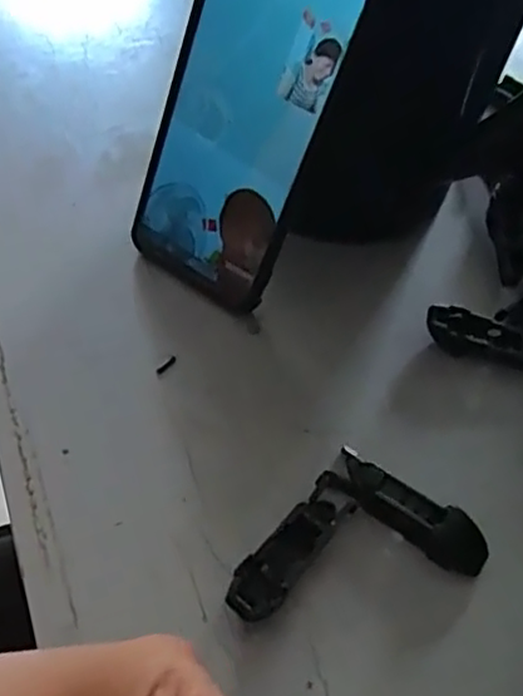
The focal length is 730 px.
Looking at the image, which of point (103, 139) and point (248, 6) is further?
point (103, 139)

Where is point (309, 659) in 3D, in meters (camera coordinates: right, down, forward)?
(0.018, 0.118, 0.283)

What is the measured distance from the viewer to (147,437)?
32.7 cm

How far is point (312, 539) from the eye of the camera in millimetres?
300

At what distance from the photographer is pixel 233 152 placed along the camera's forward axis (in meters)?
0.336

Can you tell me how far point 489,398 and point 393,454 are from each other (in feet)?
0.198

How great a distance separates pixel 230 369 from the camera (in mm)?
353

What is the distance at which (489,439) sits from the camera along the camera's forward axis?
35.5 centimetres

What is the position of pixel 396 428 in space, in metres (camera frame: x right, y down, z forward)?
(0.064, 0.038, 0.351)

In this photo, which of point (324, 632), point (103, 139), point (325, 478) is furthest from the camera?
point (103, 139)

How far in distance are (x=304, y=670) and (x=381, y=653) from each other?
3.1 cm

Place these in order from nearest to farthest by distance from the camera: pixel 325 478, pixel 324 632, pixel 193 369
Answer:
pixel 324 632 < pixel 325 478 < pixel 193 369

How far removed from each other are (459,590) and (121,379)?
0.565ft

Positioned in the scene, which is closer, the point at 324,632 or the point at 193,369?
the point at 324,632

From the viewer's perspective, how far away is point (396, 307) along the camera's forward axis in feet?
1.276

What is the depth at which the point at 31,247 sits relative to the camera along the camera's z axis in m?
0.376

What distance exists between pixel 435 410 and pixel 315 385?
2.33 inches

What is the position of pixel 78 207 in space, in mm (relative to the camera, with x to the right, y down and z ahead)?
(-103, -79, 401)

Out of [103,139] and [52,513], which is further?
[103,139]

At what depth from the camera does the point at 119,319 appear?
0.357 m

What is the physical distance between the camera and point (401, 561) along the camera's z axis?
31.2cm

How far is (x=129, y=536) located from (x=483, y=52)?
0.263m

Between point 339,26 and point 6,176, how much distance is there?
0.218m
